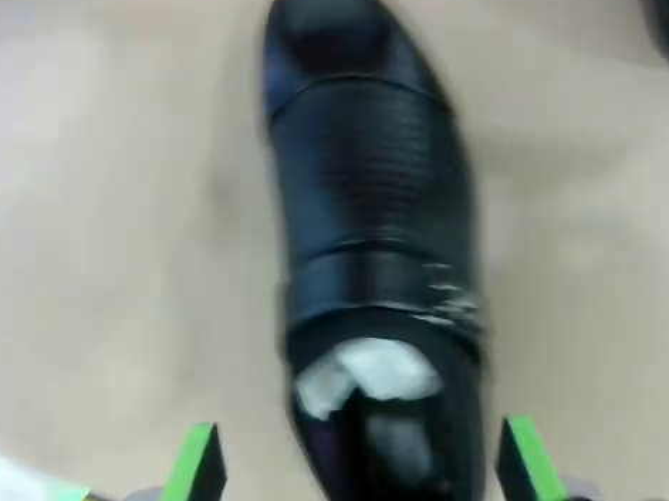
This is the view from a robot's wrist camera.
Say which is nearer to the lens: pixel (433,185) or pixel (245,207). Tell me briefly.
Answer: Closer: pixel (433,185)
Say which is nearer to the lens: the bench at pixel (56,219) or pixel (656,19). Tell me briefly.
Answer: Closer: pixel (656,19)
Say which is nearer to the lens: pixel (507,270) or pixel (374,246). Tell me briefly.
Answer: Closer: pixel (374,246)
Say which is nearer to the lens: pixel (56,304) or pixel (379,200). Tell me briefly.
Answer: Closer: pixel (379,200)
